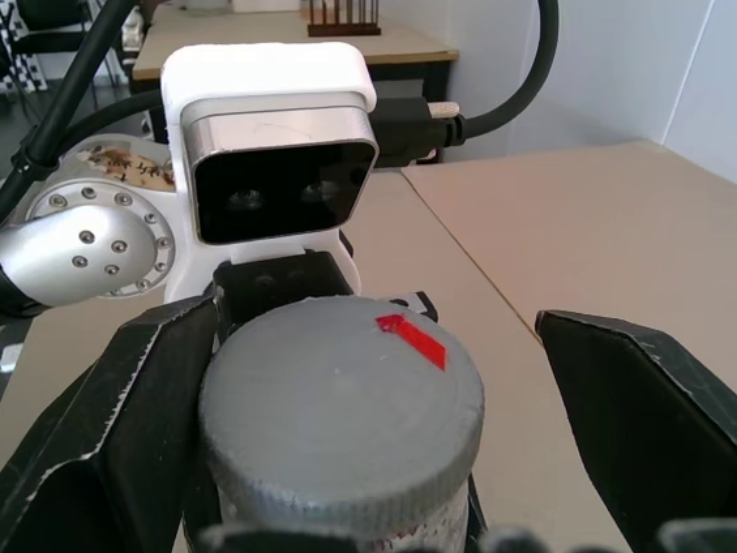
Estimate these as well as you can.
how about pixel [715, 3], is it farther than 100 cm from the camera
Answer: Nope
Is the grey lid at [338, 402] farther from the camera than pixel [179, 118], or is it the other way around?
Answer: Pixel [179, 118]
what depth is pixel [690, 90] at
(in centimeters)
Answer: Approx. 79.2 cm
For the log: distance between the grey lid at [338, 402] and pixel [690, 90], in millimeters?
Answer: Approx. 915 mm
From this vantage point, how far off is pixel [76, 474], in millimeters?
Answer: Approx. 55 mm
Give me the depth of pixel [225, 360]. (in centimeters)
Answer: Approx. 9.3 cm
